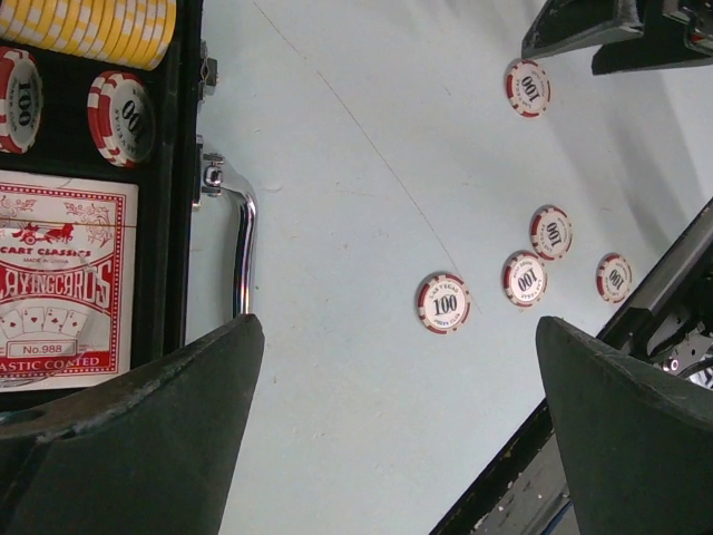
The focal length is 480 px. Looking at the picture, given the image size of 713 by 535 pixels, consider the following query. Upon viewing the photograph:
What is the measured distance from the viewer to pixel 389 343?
304 mm

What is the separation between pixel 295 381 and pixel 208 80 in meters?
0.165

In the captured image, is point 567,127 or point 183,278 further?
point 567,127

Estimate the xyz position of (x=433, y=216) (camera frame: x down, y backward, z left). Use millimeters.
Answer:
(-33, -313, -52)

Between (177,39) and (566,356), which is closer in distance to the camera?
(566,356)

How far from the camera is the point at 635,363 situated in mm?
97

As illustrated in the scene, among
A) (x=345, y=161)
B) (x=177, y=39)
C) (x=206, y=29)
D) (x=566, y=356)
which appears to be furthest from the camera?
(x=345, y=161)

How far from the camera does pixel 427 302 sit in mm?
311

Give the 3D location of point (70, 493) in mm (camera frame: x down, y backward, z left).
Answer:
(31, -68, 38)

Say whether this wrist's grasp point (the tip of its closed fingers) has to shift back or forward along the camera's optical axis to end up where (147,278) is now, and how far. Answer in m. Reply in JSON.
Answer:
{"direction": "forward", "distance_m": 0.073}

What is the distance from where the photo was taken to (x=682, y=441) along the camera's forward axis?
6.7 cm

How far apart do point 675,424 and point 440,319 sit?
247mm

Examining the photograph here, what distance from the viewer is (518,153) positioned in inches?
13.29

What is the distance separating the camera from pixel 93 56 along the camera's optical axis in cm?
21.1

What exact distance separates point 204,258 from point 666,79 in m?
0.414

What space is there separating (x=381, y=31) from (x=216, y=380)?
0.250 metres

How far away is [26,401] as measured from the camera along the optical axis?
0.211 meters

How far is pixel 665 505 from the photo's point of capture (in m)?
0.072

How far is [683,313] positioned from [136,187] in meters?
0.443

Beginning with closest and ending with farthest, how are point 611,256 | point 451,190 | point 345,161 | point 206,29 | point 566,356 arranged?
point 566,356, point 206,29, point 345,161, point 451,190, point 611,256

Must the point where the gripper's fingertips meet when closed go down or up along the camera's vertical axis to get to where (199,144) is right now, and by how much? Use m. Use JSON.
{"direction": "up", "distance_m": 0.073}

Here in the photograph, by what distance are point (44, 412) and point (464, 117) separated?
0.969 ft

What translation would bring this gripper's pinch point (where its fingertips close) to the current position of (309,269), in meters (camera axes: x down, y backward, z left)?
(-0.017, -0.133, 0.039)

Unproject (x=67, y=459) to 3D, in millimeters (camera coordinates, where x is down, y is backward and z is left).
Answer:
(26, -68, 38)

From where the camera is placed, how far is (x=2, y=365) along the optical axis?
0.205m

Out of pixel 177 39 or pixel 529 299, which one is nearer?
pixel 177 39

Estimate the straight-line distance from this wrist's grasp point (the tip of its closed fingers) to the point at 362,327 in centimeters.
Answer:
14.9
